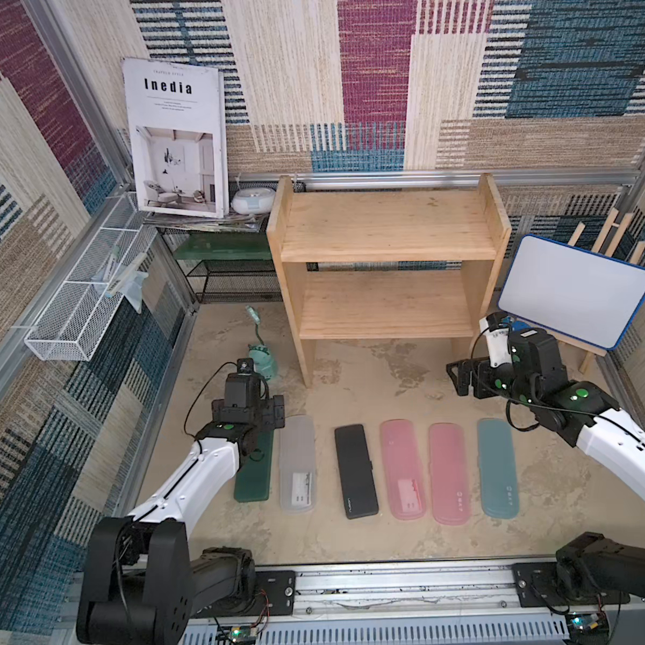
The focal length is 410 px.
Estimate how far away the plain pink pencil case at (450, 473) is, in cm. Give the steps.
Real size ~ 23.0 cm
Edges: (446, 420), (453, 526)
Size in the image = sqrt((453 - 446)**2 + (526 - 420)**2) = 106 px
Depth = focal length * real size / size in the image = 410 * 23.0 / 106 = 89.0 cm
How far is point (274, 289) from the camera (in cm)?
75.3
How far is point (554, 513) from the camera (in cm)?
84.3
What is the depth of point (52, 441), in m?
0.733
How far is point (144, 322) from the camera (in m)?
1.036
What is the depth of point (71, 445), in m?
0.777
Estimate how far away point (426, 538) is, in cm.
81.2
